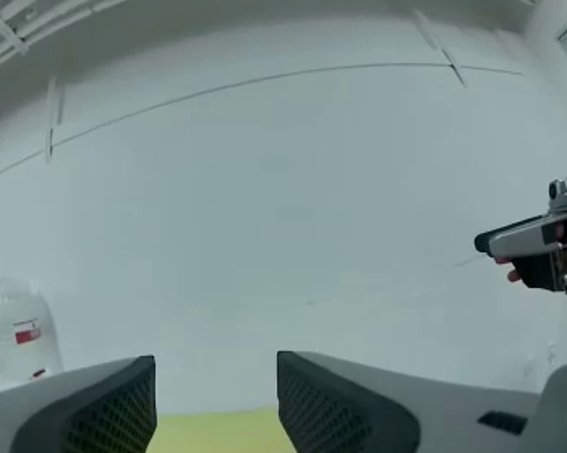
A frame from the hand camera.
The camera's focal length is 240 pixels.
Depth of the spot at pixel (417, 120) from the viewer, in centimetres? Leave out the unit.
119.7

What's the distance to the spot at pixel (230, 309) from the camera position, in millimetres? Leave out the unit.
928

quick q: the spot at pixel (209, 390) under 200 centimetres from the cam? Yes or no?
yes

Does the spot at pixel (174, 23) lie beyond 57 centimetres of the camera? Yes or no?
yes

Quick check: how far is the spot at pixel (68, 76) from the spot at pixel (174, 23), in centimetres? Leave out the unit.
76.4

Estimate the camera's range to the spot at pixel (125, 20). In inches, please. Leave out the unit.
45.7

